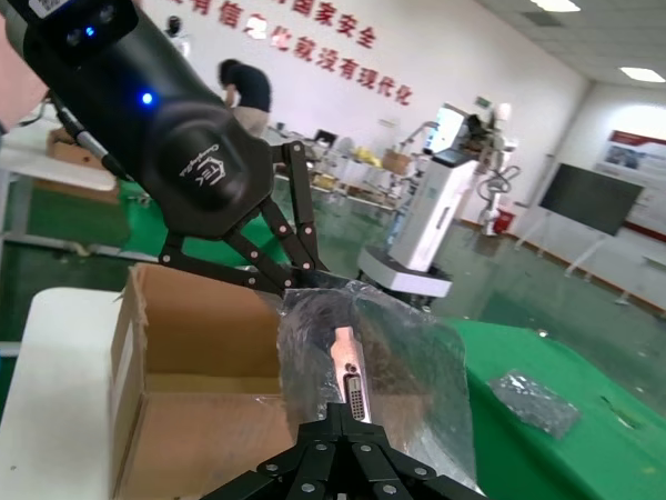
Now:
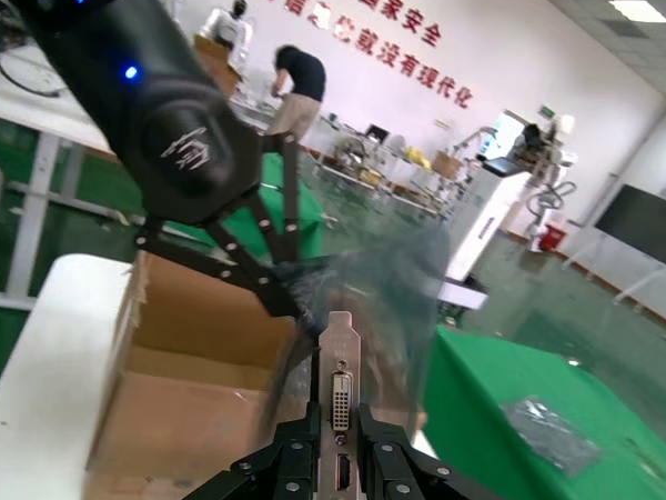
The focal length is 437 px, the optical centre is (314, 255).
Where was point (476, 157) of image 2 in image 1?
[423, 151]
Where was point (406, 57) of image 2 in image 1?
[345, 61]
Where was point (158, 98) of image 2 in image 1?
[173, 120]
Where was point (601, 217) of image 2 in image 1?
[543, 196]
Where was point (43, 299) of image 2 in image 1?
[29, 337]
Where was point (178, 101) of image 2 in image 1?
[191, 122]
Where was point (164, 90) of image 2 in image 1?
[178, 112]
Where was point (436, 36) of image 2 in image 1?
[371, 38]
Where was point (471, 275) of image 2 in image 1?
[433, 264]
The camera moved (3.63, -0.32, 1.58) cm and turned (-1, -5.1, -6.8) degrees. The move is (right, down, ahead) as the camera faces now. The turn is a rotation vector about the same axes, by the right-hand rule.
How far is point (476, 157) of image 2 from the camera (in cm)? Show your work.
Same point in image 1: (423, 151)
Lens distortion: small
Corrected for the turn = (423, 151) rotated by (1, 5.1, 6.8) degrees = (478, 156)
Shift in x = 478 − 476 = 2 px, too small to triangulate
Estimated depth ≈ 597.4 cm
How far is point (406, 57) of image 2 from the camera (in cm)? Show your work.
Same point in image 1: (345, 61)
Lens distortion: small
Corrected for the turn = (345, 61) rotated by (1, 5.1, 6.8) degrees = (409, 57)
Shift in x = 409 − 406 = 3 px, too small to triangulate
Estimated depth ≈ 565.0 cm
